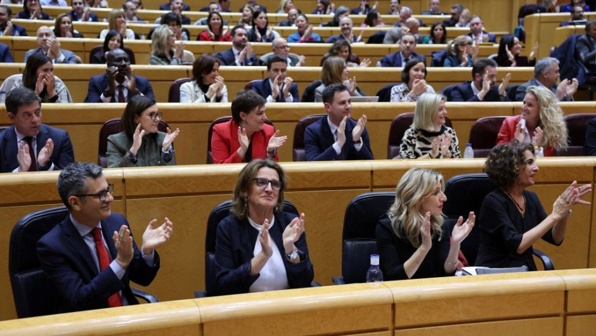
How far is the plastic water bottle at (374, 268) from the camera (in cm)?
282.4
